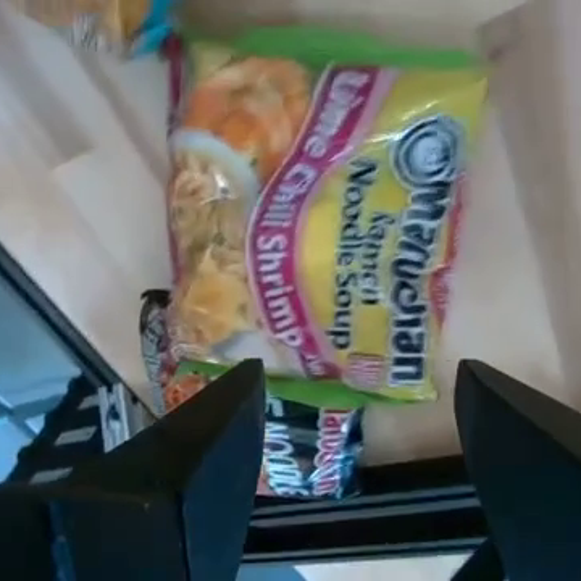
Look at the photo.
To reach the Lime Chili Shrimp packet at (317, 226), the hand has to go left.
To be aimed dead at the Lime Chili Shrimp packet at (317, 226), I should move in my camera view up.
